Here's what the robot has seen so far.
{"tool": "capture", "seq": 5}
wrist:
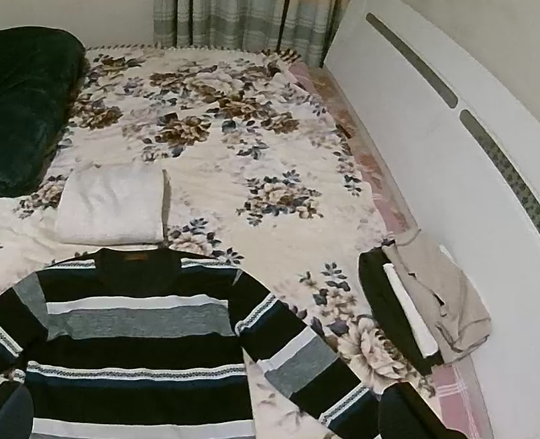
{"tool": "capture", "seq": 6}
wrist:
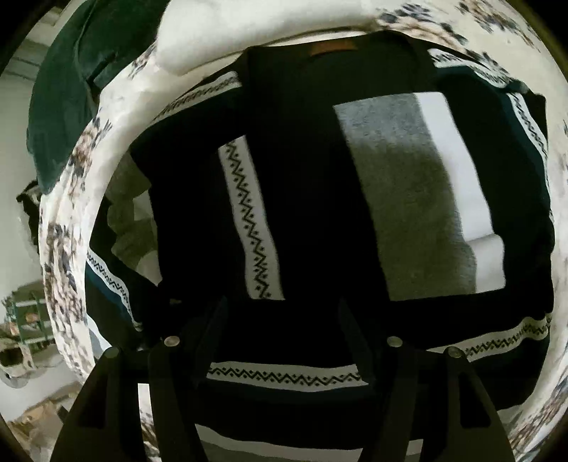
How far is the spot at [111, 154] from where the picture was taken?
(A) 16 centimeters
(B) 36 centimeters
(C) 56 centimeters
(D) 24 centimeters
D
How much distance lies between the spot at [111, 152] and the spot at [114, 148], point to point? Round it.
1 centimeter
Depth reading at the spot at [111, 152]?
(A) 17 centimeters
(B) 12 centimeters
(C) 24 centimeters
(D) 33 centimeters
C
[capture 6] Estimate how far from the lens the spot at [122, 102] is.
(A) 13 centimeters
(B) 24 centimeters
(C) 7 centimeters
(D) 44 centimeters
B
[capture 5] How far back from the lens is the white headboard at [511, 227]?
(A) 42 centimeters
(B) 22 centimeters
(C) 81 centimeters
C
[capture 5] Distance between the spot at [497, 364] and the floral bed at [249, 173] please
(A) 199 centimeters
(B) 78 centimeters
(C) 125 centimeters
B
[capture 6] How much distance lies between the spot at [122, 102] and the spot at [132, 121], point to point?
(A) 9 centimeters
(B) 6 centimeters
A
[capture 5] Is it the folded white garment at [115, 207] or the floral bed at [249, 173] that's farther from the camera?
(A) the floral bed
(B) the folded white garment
A
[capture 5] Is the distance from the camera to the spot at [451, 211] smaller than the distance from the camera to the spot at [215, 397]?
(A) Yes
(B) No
B
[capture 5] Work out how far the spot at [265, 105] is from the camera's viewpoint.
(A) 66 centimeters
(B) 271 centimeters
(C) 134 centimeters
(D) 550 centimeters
C
